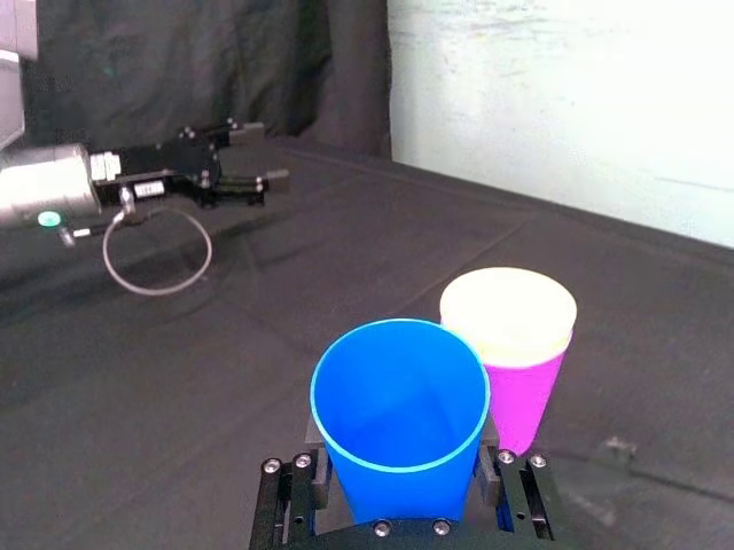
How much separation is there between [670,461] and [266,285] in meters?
0.336

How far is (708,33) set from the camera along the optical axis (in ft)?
1.842

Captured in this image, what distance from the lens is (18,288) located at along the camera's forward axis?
1.541ft

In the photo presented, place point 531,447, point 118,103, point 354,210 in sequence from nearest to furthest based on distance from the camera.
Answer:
point 531,447 < point 354,210 < point 118,103

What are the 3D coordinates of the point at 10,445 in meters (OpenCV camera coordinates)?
(-0.238, 0.107, 0.295)

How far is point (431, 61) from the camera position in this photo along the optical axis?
0.891m

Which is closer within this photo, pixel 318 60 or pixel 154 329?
pixel 154 329

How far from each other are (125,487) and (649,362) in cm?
34.2

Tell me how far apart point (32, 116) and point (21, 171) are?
1.493ft

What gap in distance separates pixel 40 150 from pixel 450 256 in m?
0.352

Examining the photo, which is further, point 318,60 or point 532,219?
point 318,60

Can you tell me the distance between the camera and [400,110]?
101.1 cm

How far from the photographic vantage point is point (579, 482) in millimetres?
239

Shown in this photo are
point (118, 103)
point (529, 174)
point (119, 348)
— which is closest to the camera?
point (119, 348)

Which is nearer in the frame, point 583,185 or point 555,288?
point 555,288

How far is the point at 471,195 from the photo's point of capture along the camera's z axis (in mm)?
562

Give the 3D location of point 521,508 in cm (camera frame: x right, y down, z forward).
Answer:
(4.7, 7.1, 14.0)

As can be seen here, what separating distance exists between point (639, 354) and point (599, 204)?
521 mm

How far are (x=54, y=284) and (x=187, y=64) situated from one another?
1.474 ft

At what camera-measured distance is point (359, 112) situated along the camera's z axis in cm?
86.5

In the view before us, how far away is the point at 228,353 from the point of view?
0.353 metres

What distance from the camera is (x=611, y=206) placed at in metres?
0.745

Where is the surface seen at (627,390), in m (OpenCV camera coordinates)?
(0.164, 0.069, 0.287)
